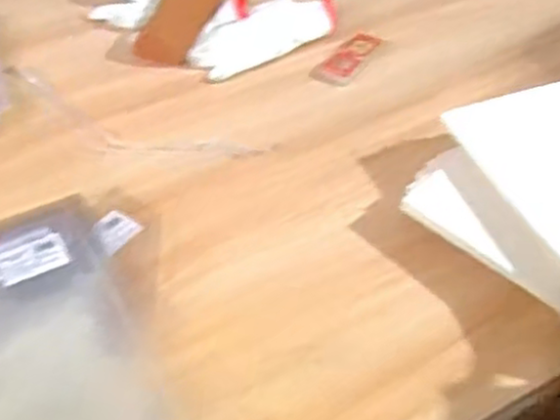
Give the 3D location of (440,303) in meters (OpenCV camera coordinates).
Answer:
(0.141, 0.082, 0.617)

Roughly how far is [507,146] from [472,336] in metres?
0.193

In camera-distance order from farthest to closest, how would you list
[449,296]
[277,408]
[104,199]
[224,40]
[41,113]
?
[224,40]
[41,113]
[104,199]
[449,296]
[277,408]

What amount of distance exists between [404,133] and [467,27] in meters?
0.248

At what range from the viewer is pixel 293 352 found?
0.592 meters

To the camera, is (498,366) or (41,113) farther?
(41,113)

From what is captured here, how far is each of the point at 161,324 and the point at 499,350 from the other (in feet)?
0.940

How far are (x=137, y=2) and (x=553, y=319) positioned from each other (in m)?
0.619

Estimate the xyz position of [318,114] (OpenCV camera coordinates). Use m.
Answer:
(0.042, -0.105, 0.777)

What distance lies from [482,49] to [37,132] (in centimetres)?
54.2

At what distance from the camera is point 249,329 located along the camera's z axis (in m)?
0.604

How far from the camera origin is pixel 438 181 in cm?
65.7

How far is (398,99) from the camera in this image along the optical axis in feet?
2.608

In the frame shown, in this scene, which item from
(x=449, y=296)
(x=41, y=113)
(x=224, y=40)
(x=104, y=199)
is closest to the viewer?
(x=449, y=296)

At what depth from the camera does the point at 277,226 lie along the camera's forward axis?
2.219 feet

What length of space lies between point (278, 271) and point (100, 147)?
24.7 centimetres

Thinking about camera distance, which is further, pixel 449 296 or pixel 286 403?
pixel 449 296

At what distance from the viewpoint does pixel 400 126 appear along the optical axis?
769mm

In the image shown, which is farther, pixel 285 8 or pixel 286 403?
pixel 285 8

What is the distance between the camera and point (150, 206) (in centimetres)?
69.0

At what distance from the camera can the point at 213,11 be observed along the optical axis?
86.5 cm

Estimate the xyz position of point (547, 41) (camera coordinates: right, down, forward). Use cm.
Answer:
(34.8, -21.9, 91.6)

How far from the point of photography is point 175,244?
658 millimetres
